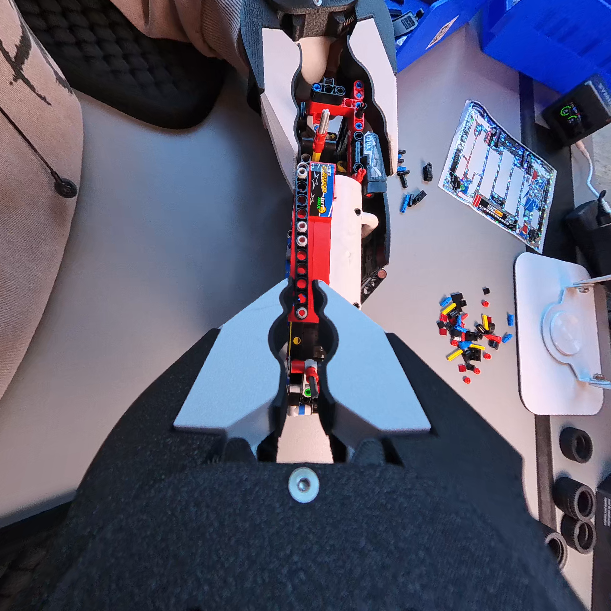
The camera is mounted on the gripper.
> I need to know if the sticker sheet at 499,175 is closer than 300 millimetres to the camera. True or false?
False.
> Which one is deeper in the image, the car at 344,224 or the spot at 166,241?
The spot at 166,241.
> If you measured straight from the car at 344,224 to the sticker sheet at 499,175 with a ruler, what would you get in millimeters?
375 millimetres.
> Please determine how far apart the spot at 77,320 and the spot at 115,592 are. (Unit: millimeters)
243 millimetres.
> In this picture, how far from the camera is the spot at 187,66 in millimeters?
250 millimetres.
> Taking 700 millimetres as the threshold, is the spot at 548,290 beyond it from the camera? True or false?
False.
